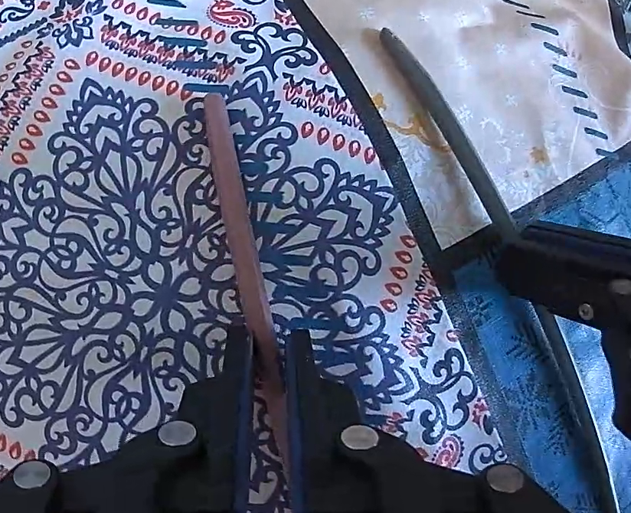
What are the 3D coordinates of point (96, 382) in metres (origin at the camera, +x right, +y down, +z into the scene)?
(-0.061, 0.036, 0.119)

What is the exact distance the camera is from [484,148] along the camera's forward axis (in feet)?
0.52

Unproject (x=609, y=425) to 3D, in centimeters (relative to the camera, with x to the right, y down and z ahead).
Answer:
(11.7, 6.7, 15.0)

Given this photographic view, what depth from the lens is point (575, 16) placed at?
0.18 meters

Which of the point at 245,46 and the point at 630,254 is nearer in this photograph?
the point at 630,254

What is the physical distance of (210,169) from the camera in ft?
0.45

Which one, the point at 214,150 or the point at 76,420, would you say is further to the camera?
the point at 214,150

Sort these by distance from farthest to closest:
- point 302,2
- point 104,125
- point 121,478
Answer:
point 302,2, point 104,125, point 121,478

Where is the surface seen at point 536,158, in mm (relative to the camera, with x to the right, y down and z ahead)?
(85, -36, 163)

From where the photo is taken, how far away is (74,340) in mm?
120

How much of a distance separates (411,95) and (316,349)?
90 mm

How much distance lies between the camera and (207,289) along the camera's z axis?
0.430ft

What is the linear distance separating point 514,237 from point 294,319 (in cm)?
7.6

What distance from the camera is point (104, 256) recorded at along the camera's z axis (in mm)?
126

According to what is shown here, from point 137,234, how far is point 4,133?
0.06 metres

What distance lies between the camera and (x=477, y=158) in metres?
0.15

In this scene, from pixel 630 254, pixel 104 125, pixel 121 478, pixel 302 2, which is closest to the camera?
pixel 121 478

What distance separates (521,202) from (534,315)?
40mm

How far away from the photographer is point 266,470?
0.12 metres

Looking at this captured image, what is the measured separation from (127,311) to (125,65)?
8.1 centimetres

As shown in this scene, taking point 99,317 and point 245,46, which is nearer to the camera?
point 99,317

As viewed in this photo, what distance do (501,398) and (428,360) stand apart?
3.1 centimetres

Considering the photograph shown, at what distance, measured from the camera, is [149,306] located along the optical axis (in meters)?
0.13
